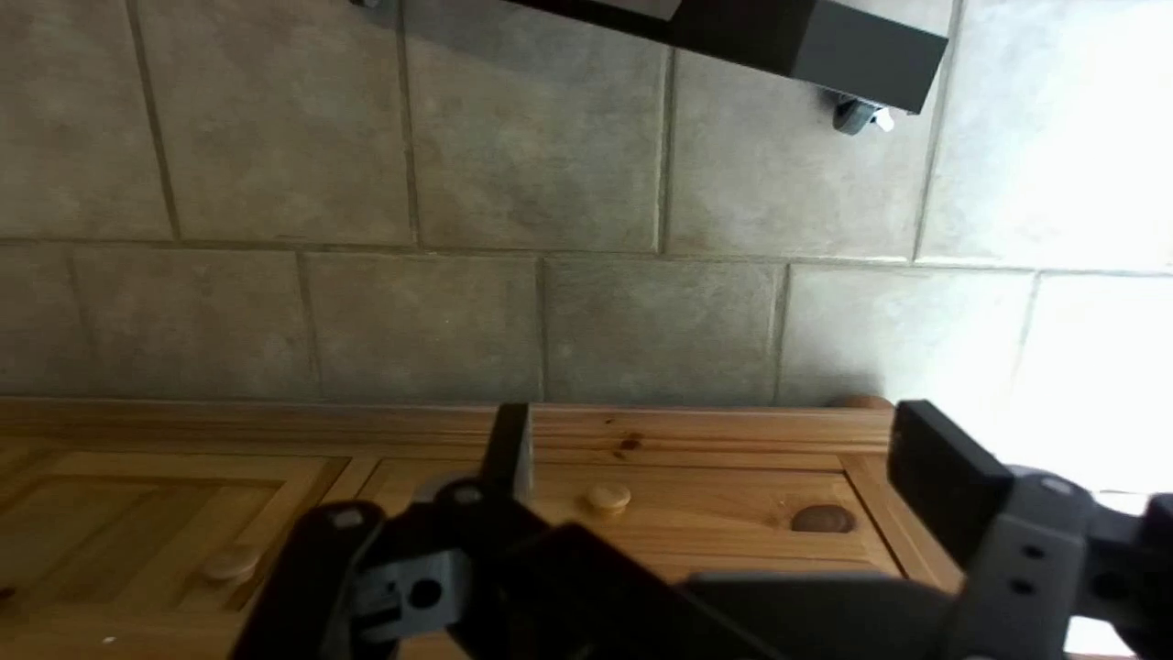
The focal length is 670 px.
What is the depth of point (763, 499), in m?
0.700
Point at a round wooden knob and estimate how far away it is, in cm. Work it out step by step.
Position in the image: (230, 565)
Edges: (203, 563), (257, 563)
Size in the image = 257 − 203 = 54 px
Physical size ≈ 4.7 cm
Depth = focal length × physical size / size in the image = 670 × 4.7 / 54 = 58.3 cm
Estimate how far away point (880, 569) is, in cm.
60.2
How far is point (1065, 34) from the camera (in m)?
0.736
